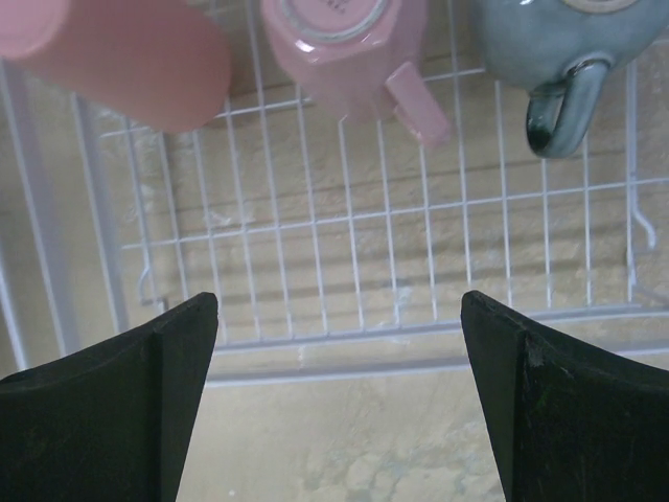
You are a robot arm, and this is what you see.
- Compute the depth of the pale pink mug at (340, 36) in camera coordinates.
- Approximately 16.7 centimetres
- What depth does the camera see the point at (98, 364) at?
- Approximately 8.3 centimetres
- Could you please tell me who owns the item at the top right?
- Sorry, the photo can't show that.
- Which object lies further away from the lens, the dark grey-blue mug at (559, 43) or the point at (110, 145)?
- The point at (110, 145)
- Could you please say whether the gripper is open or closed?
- It's open.
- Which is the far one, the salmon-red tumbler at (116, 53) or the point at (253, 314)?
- The point at (253, 314)
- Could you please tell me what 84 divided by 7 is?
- 84 divided by 7 is 12.
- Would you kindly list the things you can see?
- Pink mug, grey-blue mug, salmon-pink cup, white wire rack, black gripper fingers.
